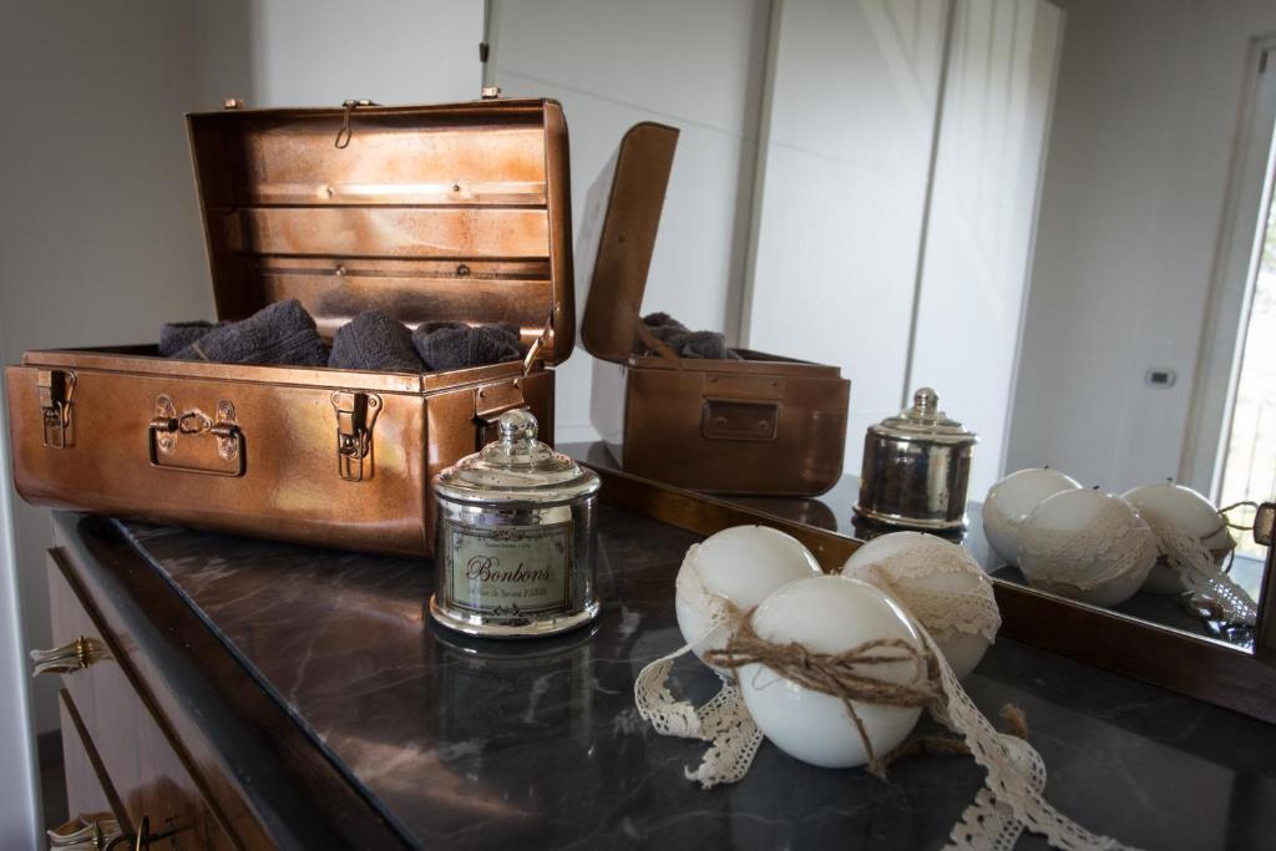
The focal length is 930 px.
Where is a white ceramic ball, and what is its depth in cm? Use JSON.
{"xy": [829, 633], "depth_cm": 43.5}
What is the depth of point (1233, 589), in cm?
57.3
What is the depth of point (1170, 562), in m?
0.605
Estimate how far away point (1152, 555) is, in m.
0.602
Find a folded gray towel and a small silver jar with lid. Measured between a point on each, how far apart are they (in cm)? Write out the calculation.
Folded gray towel: at (263, 339), depth ≈ 82.3 cm
Small silver jar with lid: at (515, 537), depth ≈ 58.0 cm
Offset across the image ≈ 29.5 cm
Depth offset = 82.3 - 58.0 = 24.3 cm
Distance = √(offset across the image² + depth offset²) = √(29.5² + 24.3²) = 38.2 cm
